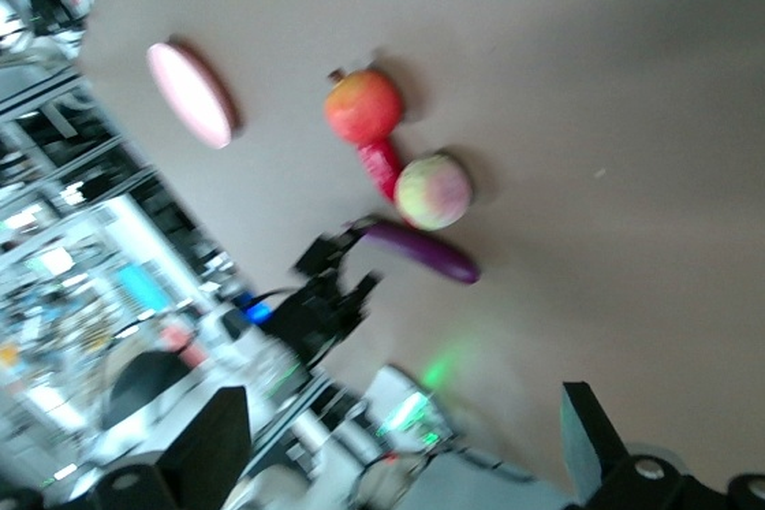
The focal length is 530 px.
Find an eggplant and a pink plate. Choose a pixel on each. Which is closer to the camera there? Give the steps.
Eggplant: pixel (425, 255), depth ≈ 68.9 cm
Pink plate: pixel (191, 95), depth ≈ 91.4 cm
Comparison: 68.9 < 91.4
Answer: eggplant
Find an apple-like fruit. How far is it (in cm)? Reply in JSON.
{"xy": [433, 192], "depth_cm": 54.1}
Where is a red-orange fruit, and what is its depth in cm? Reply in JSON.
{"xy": [364, 105], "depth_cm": 53.4}
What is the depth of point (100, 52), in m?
1.182
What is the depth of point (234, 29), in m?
0.719
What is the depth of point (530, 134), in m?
0.483
